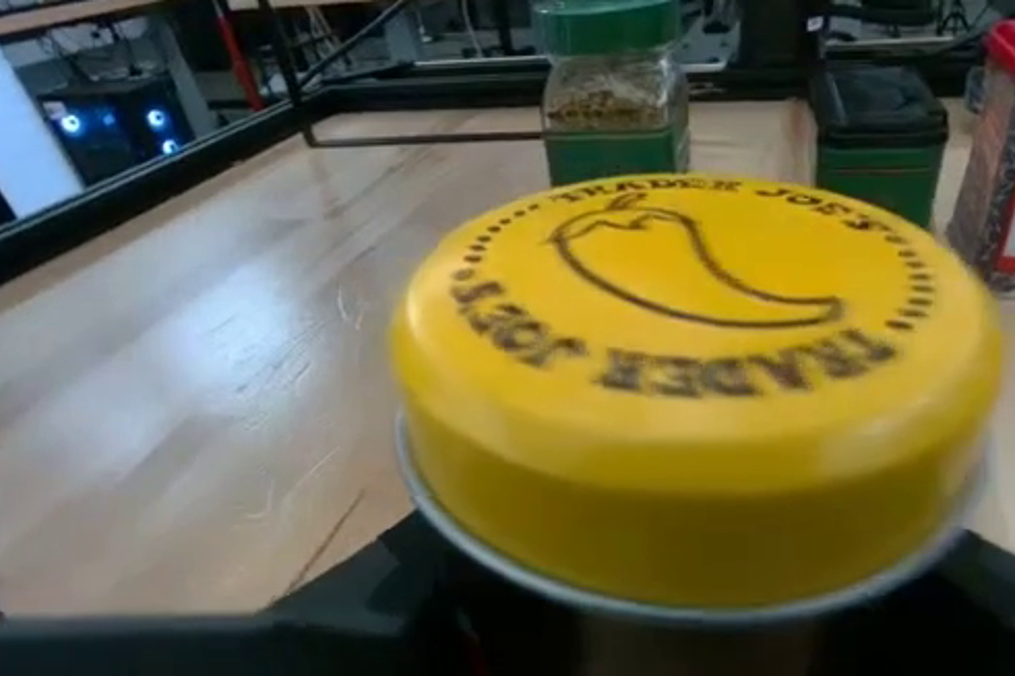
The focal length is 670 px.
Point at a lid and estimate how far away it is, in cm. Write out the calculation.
Pixel: (697, 352)
Endpoints: (404, 392), (995, 392)
Apparent span = 995 - 404 = 591 px
True span ≈ 4.8 cm
Depth = focal length * true span / apparent span = 670 * 4.8 / 591 = 5.4 cm
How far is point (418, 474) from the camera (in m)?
0.06
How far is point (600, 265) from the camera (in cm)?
6.3
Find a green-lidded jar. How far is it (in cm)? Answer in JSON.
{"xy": [614, 91], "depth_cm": 19.8}
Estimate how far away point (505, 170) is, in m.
0.41
